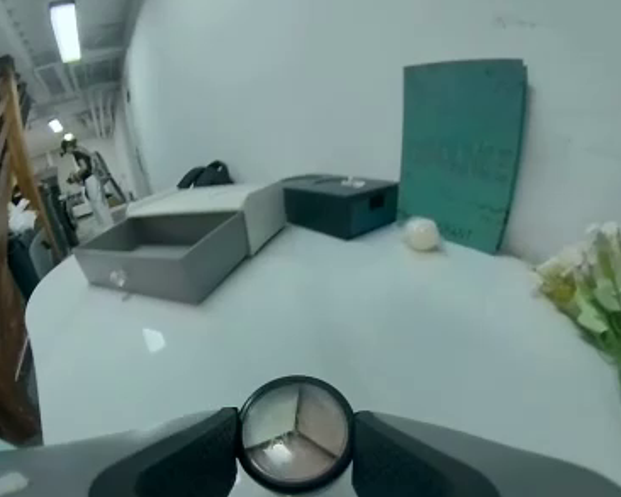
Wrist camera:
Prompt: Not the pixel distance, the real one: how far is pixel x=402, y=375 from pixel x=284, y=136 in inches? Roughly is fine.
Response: 25 in

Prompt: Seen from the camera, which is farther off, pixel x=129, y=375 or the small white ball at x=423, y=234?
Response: the small white ball at x=423, y=234

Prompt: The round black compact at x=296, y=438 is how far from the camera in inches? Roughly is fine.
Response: 3 in

